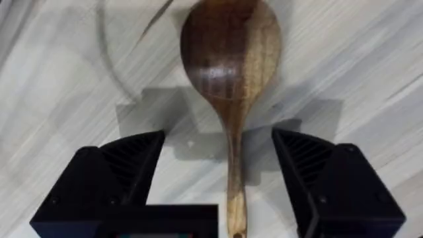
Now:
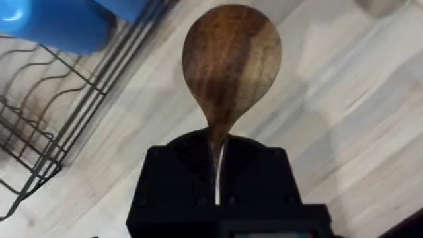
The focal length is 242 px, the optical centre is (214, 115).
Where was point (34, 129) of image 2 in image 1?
out of view
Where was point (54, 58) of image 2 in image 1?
out of view
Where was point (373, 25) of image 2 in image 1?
out of view
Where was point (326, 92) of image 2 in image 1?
[363, 71]
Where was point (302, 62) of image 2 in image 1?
[332, 19]
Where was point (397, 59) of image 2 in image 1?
out of view
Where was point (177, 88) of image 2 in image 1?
[109, 65]
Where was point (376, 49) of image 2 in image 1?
out of view
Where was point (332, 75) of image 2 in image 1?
[378, 42]
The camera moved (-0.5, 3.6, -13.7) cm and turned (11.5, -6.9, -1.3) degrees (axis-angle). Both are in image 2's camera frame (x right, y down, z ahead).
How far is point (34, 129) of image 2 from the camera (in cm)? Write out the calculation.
In image 1: out of view, so can't triangulate
Depth by eye ≈ 36.1 cm
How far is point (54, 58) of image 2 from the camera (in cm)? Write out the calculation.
In image 1: out of view, so can't triangulate
Depth by eye ≈ 33.9 cm
